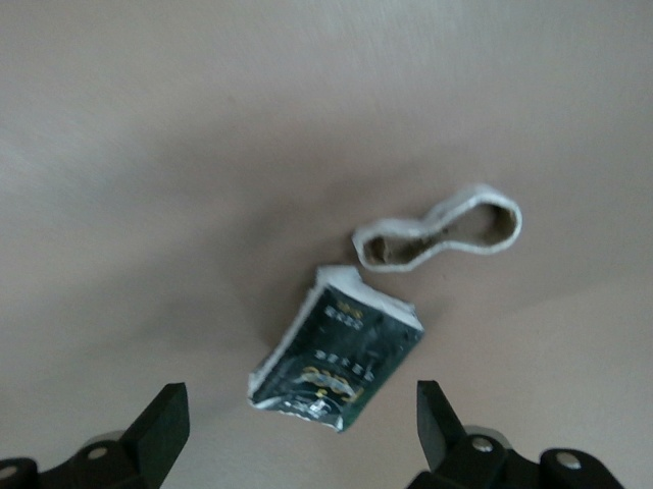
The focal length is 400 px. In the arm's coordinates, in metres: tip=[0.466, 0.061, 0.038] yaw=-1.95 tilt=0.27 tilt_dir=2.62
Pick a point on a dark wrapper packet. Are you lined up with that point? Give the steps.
Dark wrapper packet: at (352, 333)
Spot straight below the gripper: (307, 356)
Gap right in the picture ≈ 0.022 m
Gap up in the picture ≈ 0.013 m
Picture right, in the arm's axes = (cos(yaw), sin(yaw)) = (cos(-1.95), sin(-1.95)) = (-0.370, -0.929)
Picture up, in the arm's axes = (-sin(yaw), cos(yaw)) = (0.929, -0.370)
Move = gap right × picture right + gap up × picture up = 0.022 × (-0.370, -0.929) + 0.013 × (0.929, -0.370) = (0.004, -0.025) m
New position = tip + move = (0.466, 0.061) + (0.004, -0.025) = (0.470, 0.036) m
Distance to move = √(0.004² + (-0.025)²) = 0.025 m
Lined up (within 0.02 m)? 0.025 ≥ 0.02, so no
